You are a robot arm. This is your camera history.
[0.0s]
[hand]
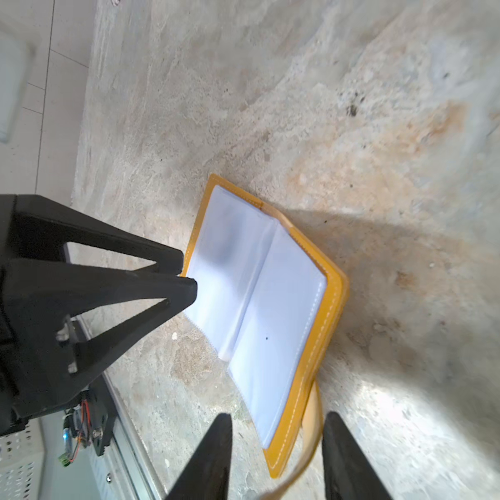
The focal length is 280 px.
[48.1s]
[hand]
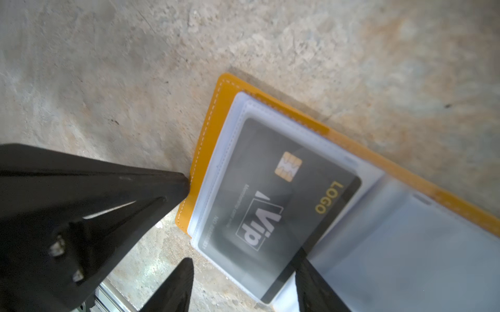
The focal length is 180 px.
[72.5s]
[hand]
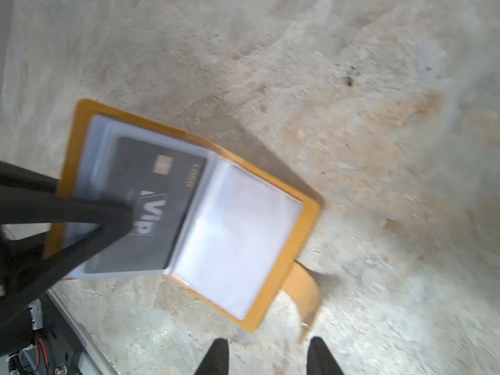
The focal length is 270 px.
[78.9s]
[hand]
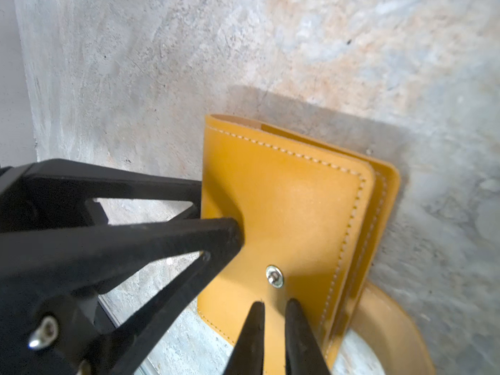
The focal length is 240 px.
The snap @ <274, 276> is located 0.012 m from the end effector's fingertips.
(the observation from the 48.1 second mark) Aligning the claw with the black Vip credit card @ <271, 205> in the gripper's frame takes 0.014 m to the right and 0.032 m up.
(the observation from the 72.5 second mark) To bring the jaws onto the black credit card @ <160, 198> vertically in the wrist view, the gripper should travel 0.006 m up.
